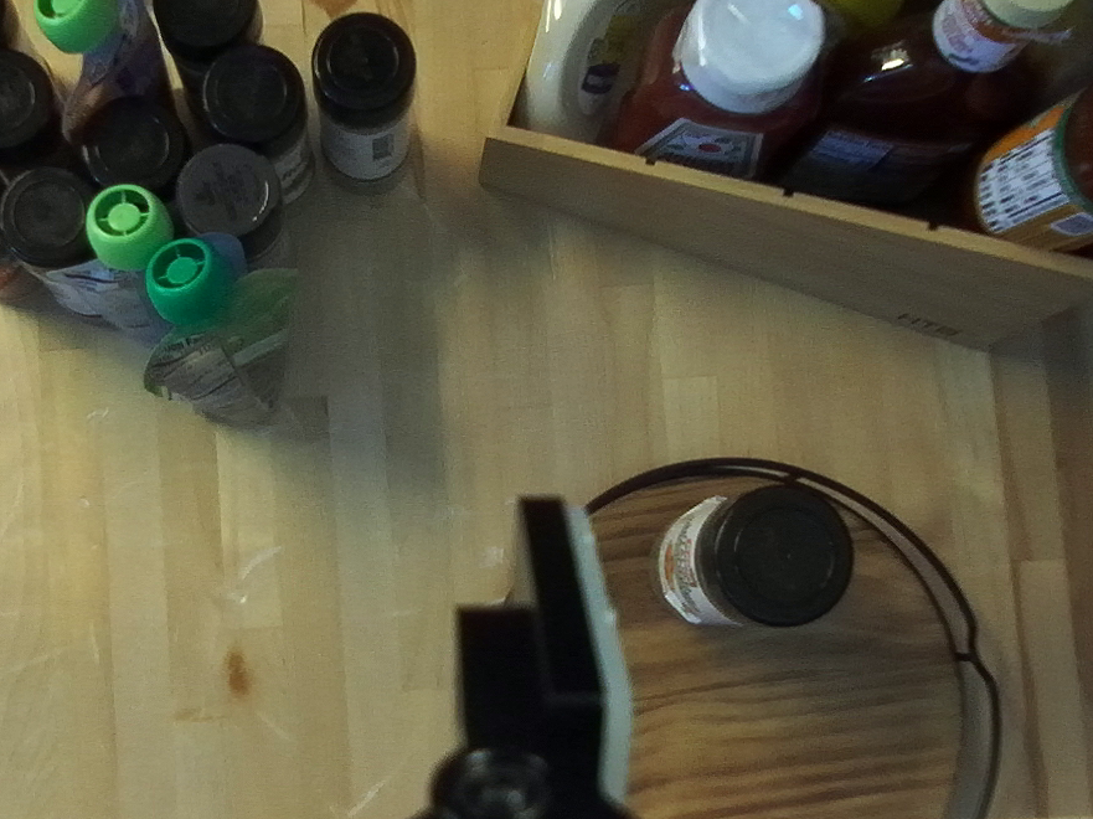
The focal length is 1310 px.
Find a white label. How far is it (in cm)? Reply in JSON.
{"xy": [691, 144], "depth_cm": 57.1}
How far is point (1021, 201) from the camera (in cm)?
52.2
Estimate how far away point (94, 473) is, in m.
0.643
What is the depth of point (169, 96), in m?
0.570
